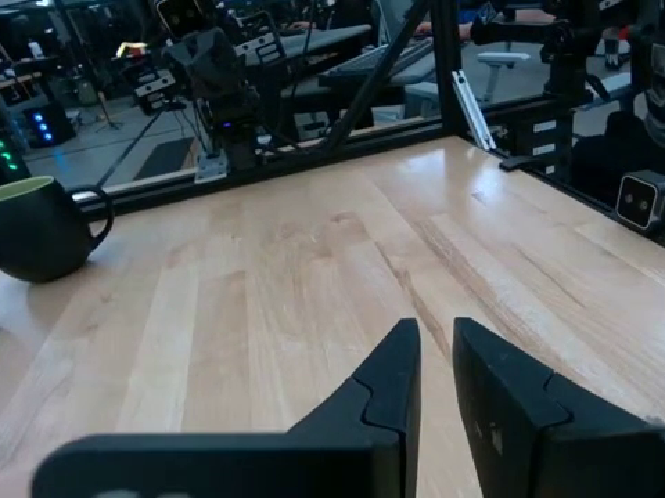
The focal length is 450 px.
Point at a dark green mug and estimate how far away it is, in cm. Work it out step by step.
Location: (36, 241)
Endpoints: (30, 179), (62, 275)
Apparent span = √((62 - 30)² + (275 - 179)²) = 101 px
Real span ≈ 11.2 cm
Depth = focal length · real span / apparent span = 450 · 11.2 / 101 = 49.9 cm
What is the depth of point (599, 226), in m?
0.447
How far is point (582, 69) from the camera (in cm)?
79.0
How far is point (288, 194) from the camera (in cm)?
64.8
